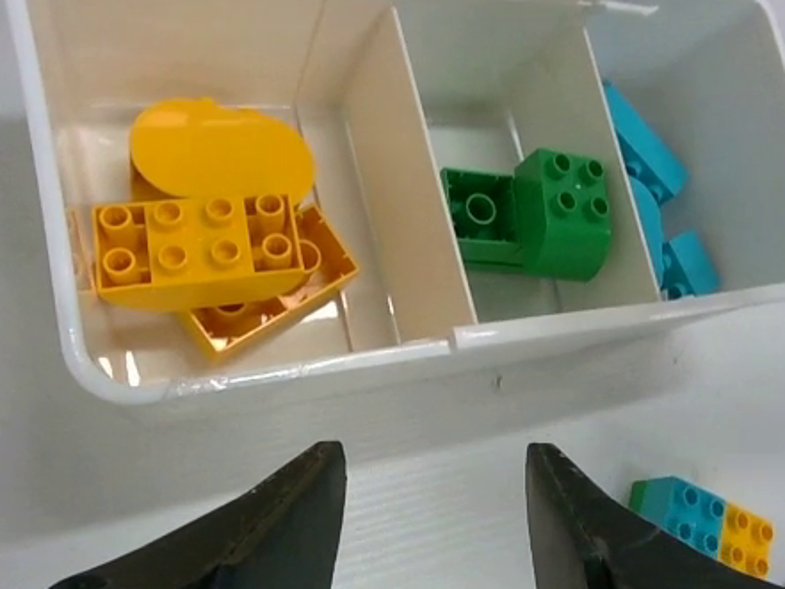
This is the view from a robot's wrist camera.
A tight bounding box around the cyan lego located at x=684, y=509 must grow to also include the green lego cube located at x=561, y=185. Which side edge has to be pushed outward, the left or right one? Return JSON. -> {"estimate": "left"}
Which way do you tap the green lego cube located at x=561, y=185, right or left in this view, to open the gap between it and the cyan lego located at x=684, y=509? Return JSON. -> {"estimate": "left"}
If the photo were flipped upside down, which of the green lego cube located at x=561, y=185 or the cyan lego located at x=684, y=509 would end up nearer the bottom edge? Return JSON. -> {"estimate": "the green lego cube"}
